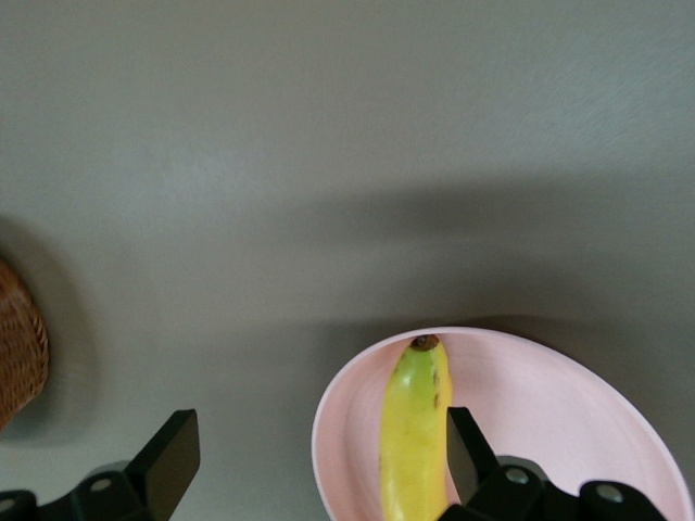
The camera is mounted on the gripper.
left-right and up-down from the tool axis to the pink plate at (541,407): right by 11.5 cm, down by 2.6 cm
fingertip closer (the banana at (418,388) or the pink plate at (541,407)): the banana
